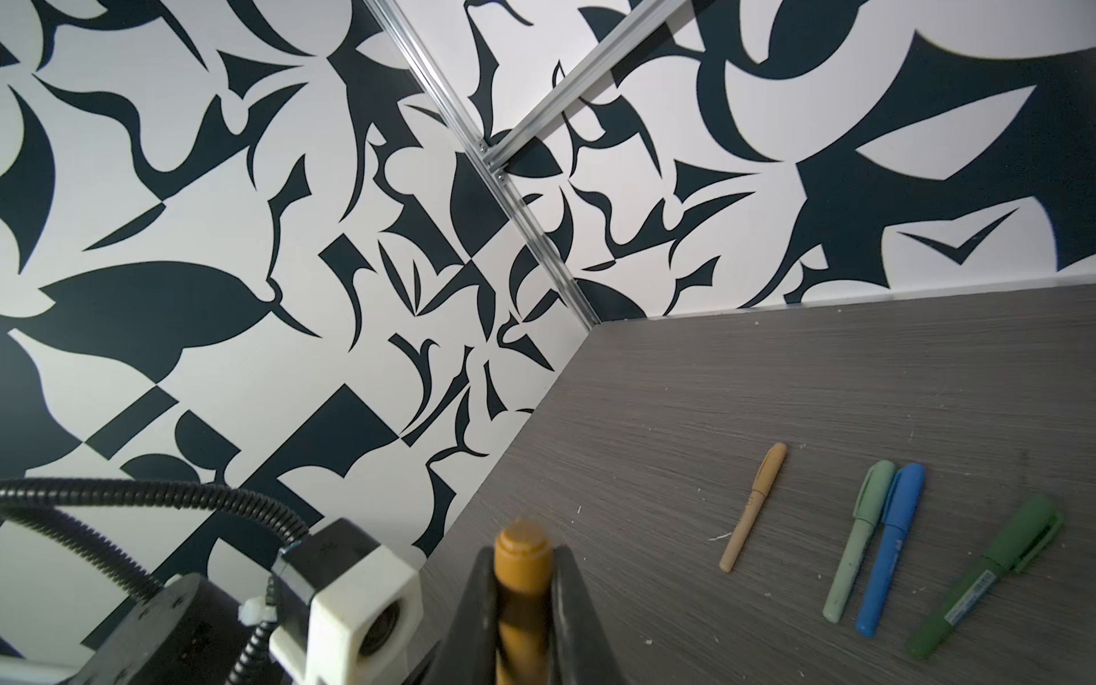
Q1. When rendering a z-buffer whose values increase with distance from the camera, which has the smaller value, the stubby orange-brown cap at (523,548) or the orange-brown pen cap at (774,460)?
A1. the stubby orange-brown cap

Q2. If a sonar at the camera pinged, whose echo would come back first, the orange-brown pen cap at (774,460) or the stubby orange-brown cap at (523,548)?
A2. the stubby orange-brown cap

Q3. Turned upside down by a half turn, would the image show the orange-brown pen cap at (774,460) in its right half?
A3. no

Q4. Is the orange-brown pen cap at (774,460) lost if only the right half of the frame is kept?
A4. no

